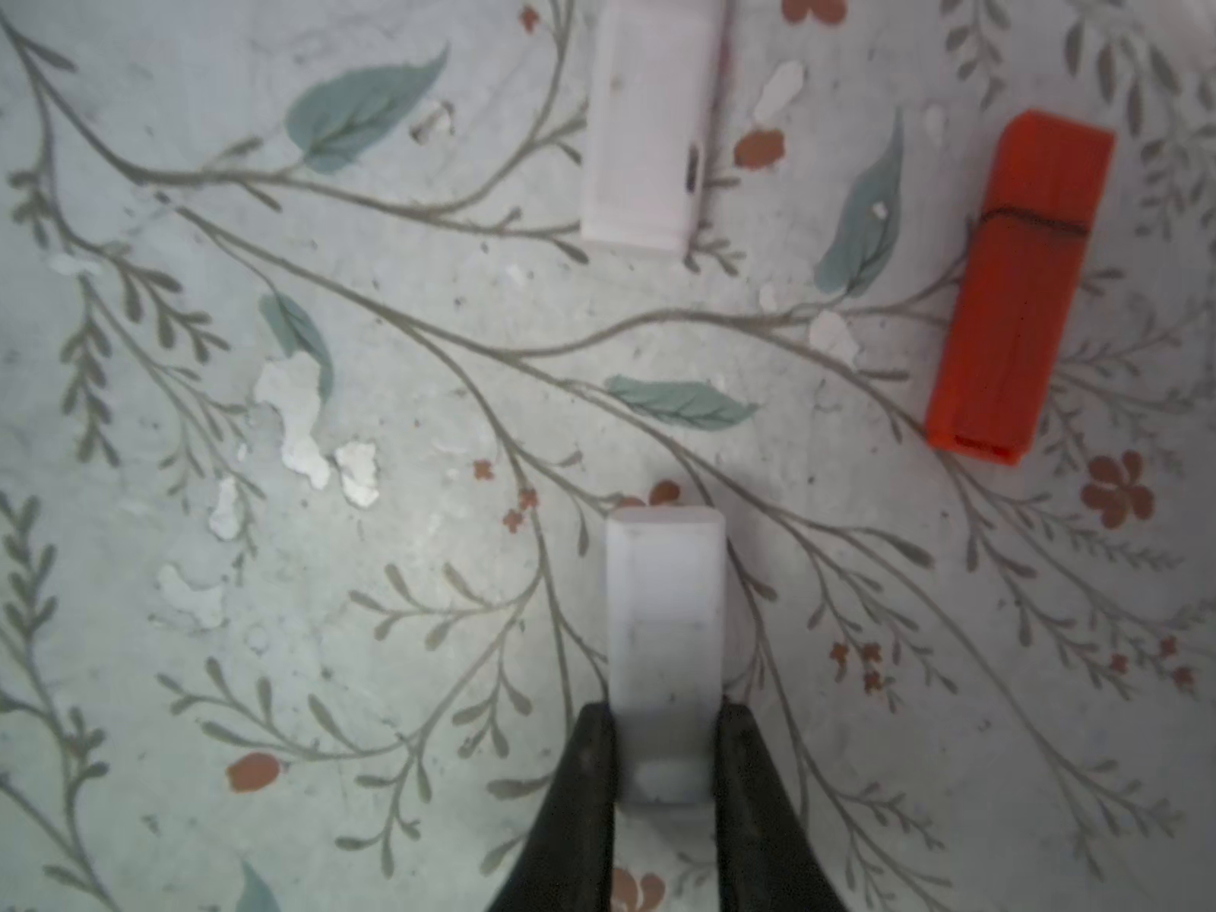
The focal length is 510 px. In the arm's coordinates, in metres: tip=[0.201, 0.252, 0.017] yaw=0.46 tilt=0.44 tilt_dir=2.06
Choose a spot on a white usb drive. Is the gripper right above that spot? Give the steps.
White usb drive: pixel (662, 615)
Going straight down, the gripper lands at: (668, 737)
Error right in the image ~ -0.001 m
Error up in the image ~ 0.024 m
Image right, in the arm's axes = (cos(yaw), sin(yaw)) = (cos(0.46), sin(0.46)) = (0.896, 0.444)
Image up, in the arm's axes = (-sin(yaw), cos(yaw)) = (-0.444, 0.896)
Move = error right * image right + error up * image up = -0.001 * (0.896, 0.444) + 0.024 * (-0.444, 0.896) = (-0.012, 0.021) m
Goal = tip + move = (0.201, 0.252) + (-0.012, 0.021) = (0.189, 0.273) m
Length of the move = sqrt((-0.012)**2 + 0.021**2) = 0.024 m
Lined up (within 0.02 m)? 0.024 >= 0.02, so no
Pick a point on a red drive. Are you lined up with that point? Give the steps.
Red drive: pixel (1021, 293)
Going straight down, the gripper lands at: (668, 737)
Error right in the image ~ 0.060 m
Error up in the image ~ 0.075 m
Image right, in the arm's axes = (cos(yaw), sin(yaw)) = (cos(0.46), sin(0.46)) = (0.896, 0.444)
Image up, in the arm's axes = (-sin(yaw), cos(yaw)) = (-0.444, 0.896)
Move = error right * image right + error up * image up = 0.060 * (0.896, 0.444) + 0.075 * (-0.444, 0.896) = (0.020, 0.094) m
Goal = tip + move = (0.201, 0.252) + (0.020, 0.094) = (0.221, 0.346) m
Length of the move = sqrt(0.020**2 + 0.094**2) = 0.096 m
Lined up (within 0.02 m)? 0.096 >= 0.02, so no
